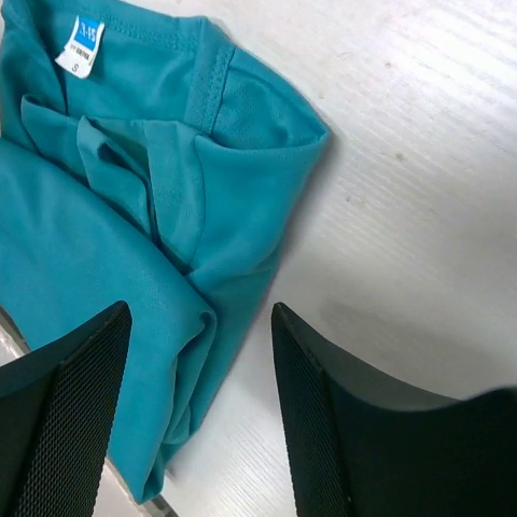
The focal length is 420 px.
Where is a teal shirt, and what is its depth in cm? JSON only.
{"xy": [129, 248], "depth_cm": 20.5}
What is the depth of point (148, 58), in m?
0.196
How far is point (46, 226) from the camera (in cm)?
23.7
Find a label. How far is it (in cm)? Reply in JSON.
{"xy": [84, 47], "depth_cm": 21.6}
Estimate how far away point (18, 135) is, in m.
0.256
